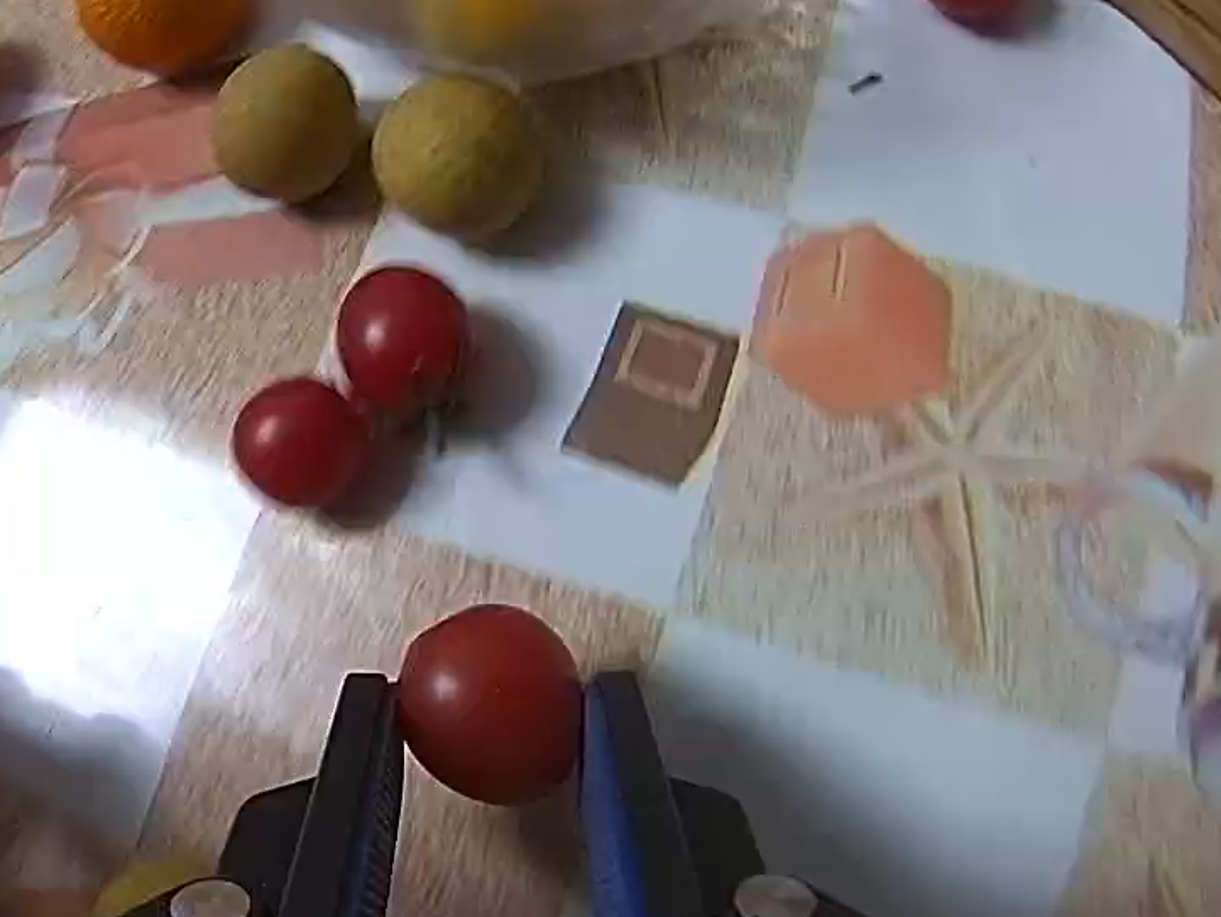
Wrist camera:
In an unmirrored copy of the camera image, which side of the red tomato located at x=486, y=692 would the yellow-green fruit located at x=288, y=112 appear on: left or right?
[A] left
[B] right
A
From which side should air be blown at the yellow-green fruit located at x=288, y=112 to move it away from the photo's middle, left or right?
[A] right
[B] left
A
Sweeping your gaze up the frame from its lower edge, which would you notice first, the red tomato located at x=486, y=692 or the yellow-green fruit located at x=288, y=112?
[A] the red tomato
[B] the yellow-green fruit
A
